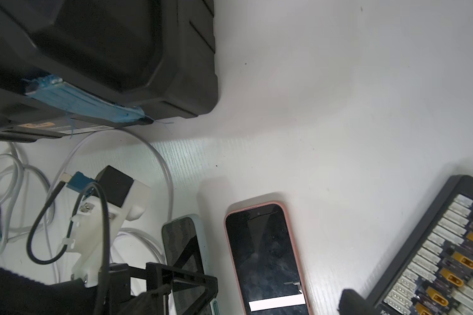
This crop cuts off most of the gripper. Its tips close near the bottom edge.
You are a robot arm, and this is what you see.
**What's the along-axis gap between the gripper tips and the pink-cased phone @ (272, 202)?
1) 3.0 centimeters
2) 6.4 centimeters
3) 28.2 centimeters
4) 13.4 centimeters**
4)

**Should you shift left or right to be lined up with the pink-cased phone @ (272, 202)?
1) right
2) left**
1)

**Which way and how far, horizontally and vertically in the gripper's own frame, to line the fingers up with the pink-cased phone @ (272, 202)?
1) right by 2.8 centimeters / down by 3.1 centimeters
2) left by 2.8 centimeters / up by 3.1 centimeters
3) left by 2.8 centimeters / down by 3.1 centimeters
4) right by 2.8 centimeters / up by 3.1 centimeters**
1)

